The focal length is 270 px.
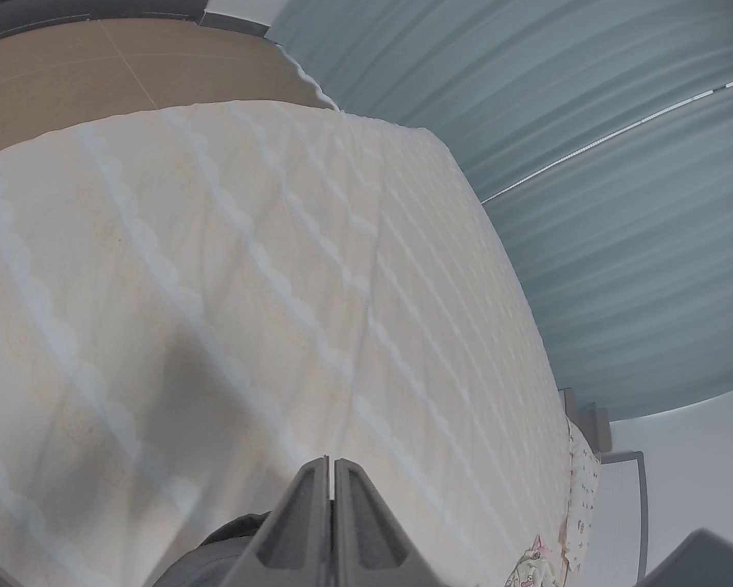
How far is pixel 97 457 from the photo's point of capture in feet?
0.260

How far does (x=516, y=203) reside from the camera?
4.104 feet

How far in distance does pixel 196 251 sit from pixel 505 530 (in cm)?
65.1

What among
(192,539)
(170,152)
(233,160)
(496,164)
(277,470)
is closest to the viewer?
(192,539)

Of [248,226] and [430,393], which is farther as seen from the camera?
[430,393]

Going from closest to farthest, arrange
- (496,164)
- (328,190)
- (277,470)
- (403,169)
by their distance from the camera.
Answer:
(277,470), (328,190), (403,169), (496,164)

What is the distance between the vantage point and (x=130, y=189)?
140mm

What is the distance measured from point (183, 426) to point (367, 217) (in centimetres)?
30.5

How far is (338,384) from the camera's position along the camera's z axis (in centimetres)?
21.5

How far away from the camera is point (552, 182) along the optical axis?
3.699 ft

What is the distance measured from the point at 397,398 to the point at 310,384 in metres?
0.107

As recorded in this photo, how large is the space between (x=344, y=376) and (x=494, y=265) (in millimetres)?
739

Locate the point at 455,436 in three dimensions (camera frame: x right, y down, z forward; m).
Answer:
(0.125, 0.187, 0.324)

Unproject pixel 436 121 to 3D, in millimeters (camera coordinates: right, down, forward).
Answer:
(379, -896, 1275)

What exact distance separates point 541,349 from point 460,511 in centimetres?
99.5

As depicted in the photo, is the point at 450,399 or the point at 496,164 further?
the point at 496,164

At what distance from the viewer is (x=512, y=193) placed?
1242mm

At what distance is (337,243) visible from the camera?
284 mm

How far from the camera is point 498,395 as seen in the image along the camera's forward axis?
485 mm

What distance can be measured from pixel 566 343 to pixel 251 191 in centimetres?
179.2

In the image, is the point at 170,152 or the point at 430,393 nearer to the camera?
the point at 170,152

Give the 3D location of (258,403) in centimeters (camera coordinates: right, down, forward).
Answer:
(-7.3, 7.4, 16.2)

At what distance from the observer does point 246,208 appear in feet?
0.701
